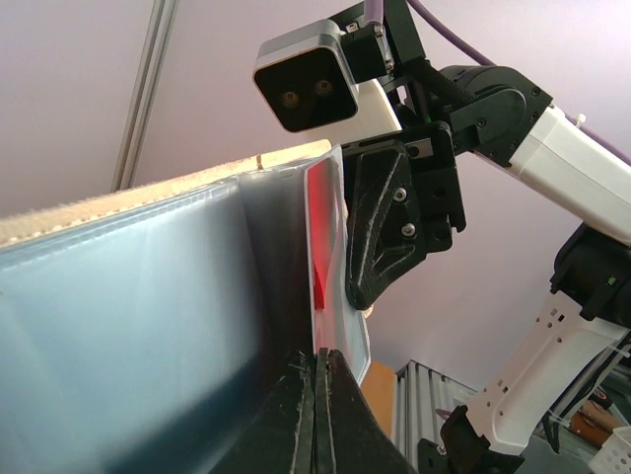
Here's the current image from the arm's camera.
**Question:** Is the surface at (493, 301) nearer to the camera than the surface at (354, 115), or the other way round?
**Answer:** That's the surface at (354, 115).

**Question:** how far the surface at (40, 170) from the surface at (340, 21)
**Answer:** approx 65.9 cm

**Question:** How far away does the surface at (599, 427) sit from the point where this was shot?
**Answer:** Around 83.1 cm.

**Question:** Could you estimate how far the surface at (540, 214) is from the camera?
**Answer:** I'd say 68.7 cm.

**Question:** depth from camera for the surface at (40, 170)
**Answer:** Approximately 64.2 cm.

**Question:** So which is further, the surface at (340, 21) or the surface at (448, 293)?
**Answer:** My answer is the surface at (448, 293).

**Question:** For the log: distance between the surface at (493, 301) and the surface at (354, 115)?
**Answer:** The distance is about 68.4 cm.

